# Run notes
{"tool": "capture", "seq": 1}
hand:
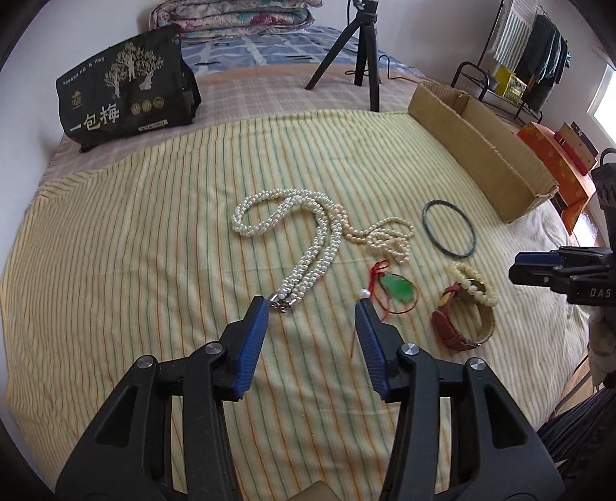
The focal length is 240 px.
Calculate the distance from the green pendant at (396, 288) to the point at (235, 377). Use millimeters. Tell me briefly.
I get 142 millimetres.

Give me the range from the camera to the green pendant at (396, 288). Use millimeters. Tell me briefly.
I'd estimate 172 millimetres.

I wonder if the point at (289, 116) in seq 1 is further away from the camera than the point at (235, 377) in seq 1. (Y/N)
Y

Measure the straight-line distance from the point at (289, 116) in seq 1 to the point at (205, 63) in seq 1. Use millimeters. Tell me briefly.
Straight line: 418 millimetres.

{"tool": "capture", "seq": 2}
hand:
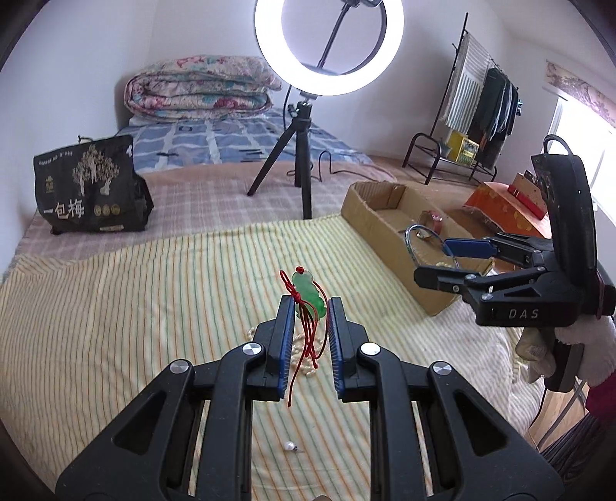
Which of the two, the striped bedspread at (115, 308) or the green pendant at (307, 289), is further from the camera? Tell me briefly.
The striped bedspread, by depth.

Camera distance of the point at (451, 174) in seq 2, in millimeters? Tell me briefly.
I'd say 2284 millimetres.

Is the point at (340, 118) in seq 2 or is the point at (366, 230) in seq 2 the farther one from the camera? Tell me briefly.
The point at (340, 118) in seq 2 is the farther one.

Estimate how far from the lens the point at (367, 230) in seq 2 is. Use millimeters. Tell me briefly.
370 millimetres, roughly.

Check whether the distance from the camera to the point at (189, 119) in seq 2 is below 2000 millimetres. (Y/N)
Y

